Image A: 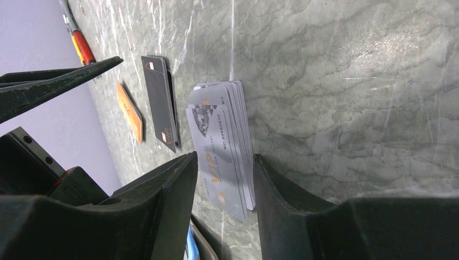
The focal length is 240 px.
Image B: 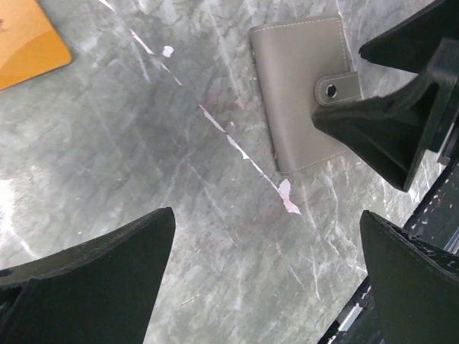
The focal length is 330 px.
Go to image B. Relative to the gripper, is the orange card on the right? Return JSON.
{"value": false}
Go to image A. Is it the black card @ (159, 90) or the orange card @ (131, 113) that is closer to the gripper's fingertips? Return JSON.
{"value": "black card"}
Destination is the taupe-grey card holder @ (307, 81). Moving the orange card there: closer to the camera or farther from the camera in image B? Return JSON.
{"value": "farther"}
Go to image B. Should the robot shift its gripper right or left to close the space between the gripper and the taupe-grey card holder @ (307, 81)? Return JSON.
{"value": "right"}
